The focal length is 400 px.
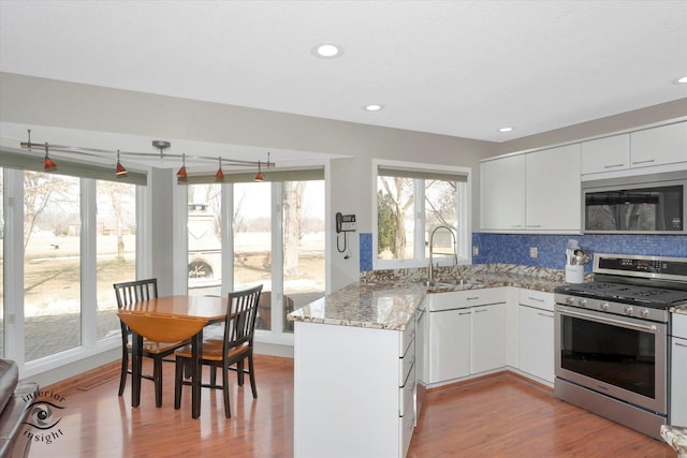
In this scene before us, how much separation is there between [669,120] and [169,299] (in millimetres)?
4103

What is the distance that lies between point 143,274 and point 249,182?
151 centimetres

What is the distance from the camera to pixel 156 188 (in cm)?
426

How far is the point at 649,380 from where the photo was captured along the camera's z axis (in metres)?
2.58

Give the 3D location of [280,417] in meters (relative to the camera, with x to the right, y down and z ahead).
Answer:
(-0.45, 1.36, 2.88)

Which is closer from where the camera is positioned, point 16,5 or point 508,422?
point 16,5

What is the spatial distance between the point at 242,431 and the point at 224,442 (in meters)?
0.15

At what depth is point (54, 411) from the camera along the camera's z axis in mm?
2941

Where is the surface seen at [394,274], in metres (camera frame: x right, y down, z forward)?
(0.49, 0.43, 3.82)

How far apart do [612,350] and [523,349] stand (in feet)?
2.67

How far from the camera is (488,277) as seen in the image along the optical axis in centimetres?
402

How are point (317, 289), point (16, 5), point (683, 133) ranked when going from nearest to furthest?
point (16, 5) < point (683, 133) < point (317, 289)

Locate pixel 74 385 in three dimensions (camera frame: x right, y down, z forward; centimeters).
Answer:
(-231, 135, 343)

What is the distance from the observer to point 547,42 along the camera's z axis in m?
2.03

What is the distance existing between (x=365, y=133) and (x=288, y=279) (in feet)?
5.52

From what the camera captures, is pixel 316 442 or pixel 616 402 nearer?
pixel 316 442

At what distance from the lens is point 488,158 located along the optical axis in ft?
13.8

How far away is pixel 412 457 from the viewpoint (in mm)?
2398

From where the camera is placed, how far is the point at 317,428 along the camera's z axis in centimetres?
225

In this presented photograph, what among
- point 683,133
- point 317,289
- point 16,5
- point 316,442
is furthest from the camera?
point 317,289

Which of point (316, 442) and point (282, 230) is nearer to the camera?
point (316, 442)

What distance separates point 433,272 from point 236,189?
2227mm

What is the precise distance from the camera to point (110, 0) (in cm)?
166
